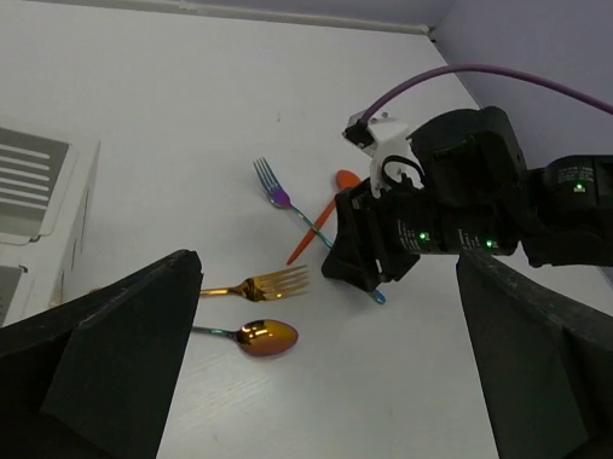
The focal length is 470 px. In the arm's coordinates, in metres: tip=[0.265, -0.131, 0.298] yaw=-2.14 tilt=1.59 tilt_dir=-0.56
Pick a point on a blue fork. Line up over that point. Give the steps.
Blue fork: pixel (279, 199)
Going straight down, the gripper lands at: (162, 451)
Offset right in the picture ≈ 0.065 m
Offset up in the picture ≈ 0.261 m
Picture right, in the arm's axes = (cos(yaw), sin(yaw)) = (cos(-2.14), sin(-2.14)) = (-0.539, -0.842)
Picture up, in the arm's axes = (-sin(yaw), cos(yaw)) = (0.842, -0.539)
Move = offset right · picture right + offset up · picture up = 0.065 · (-0.539, -0.842) + 0.261 · (0.842, -0.539) = (0.185, -0.195) m
Goal = tip + move = (0.265, -0.131) + (0.185, -0.195) = (0.450, -0.326) m
Length of the move = √(0.185² + (-0.195)²) = 0.269 m
Lined up before the move (within 0.02 m)? 0.269 ≥ 0.02, so no
